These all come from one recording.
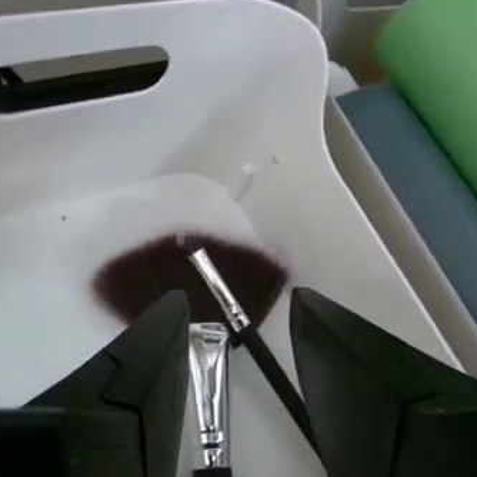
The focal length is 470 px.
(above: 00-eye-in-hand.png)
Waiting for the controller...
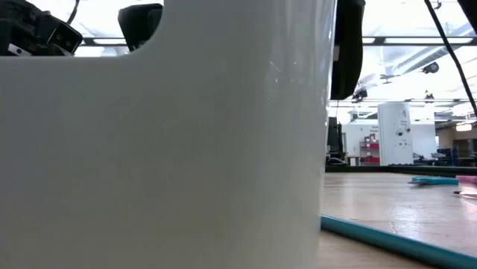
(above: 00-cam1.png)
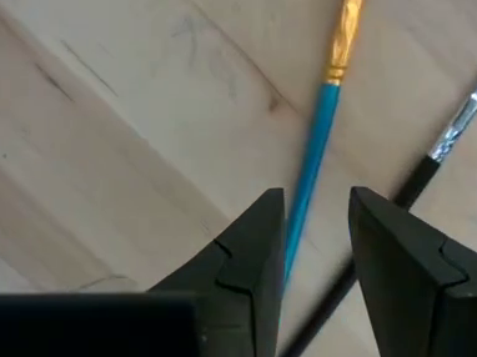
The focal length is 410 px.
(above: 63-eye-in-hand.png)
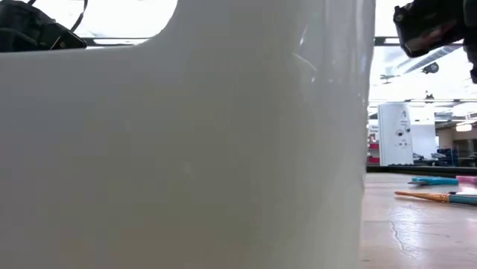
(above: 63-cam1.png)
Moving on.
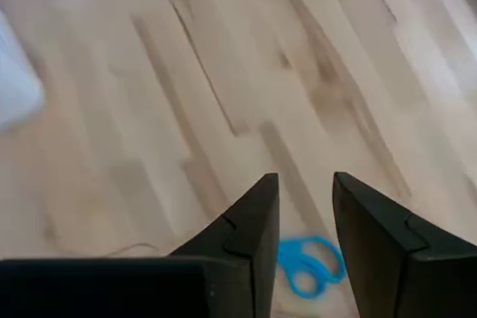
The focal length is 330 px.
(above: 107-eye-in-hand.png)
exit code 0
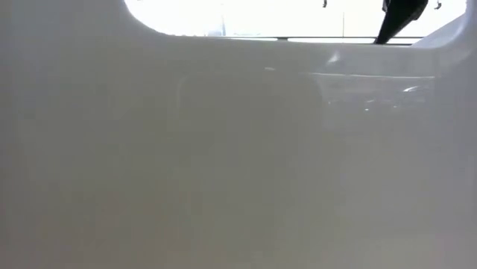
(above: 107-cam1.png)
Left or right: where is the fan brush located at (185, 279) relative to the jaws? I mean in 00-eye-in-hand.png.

left

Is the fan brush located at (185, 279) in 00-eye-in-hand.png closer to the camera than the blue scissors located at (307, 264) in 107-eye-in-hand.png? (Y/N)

Y

